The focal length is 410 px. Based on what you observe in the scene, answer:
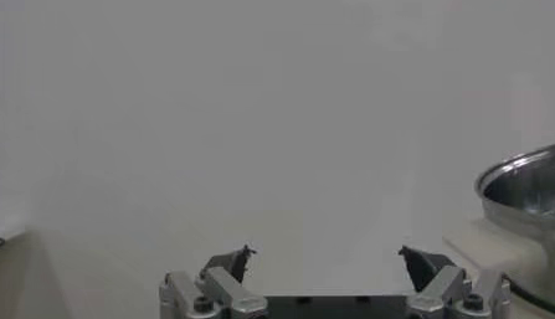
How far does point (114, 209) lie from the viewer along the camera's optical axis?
66.2cm

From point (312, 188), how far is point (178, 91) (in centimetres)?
25.2

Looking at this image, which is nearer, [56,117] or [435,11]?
[435,11]

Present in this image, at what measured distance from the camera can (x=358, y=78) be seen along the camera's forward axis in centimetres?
60.9

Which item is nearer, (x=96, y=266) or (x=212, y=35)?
(x=212, y=35)

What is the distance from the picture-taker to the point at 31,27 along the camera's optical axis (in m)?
0.62

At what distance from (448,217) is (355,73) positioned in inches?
10.82

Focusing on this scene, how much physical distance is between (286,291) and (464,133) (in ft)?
1.26

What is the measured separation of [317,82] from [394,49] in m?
0.12

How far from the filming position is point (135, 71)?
62.3 centimetres

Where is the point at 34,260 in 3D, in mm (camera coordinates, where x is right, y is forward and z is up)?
(-392, 683, -163)

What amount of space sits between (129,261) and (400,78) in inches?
20.35

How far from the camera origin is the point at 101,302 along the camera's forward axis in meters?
0.69

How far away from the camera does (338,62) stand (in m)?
0.61

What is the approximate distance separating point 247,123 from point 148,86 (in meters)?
0.16

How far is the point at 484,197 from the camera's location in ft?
1.09

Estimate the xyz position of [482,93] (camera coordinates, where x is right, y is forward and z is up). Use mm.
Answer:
(313, 601, 100)

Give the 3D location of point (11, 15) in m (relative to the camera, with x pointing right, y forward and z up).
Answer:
(-0.384, 0.616, 0.209)

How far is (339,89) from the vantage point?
613 millimetres

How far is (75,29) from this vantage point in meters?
0.62

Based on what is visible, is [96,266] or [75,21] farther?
[96,266]
